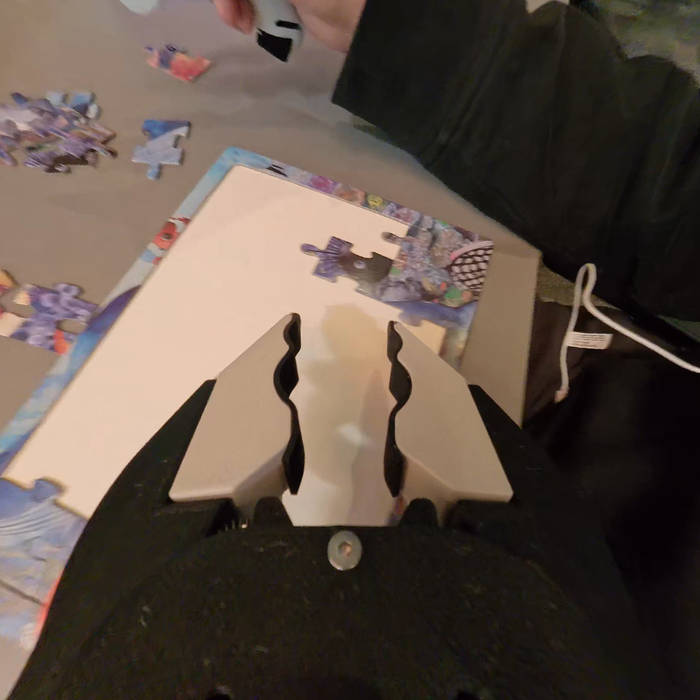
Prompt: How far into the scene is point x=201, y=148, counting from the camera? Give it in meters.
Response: 0.23 meters

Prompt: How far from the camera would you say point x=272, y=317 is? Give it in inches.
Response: 7 inches

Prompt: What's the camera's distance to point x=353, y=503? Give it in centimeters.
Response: 15 centimeters

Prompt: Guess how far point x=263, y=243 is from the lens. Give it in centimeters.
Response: 20 centimeters

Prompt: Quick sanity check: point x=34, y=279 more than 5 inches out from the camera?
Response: yes

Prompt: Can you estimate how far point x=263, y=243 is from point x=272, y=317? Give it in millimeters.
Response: 56 millimeters

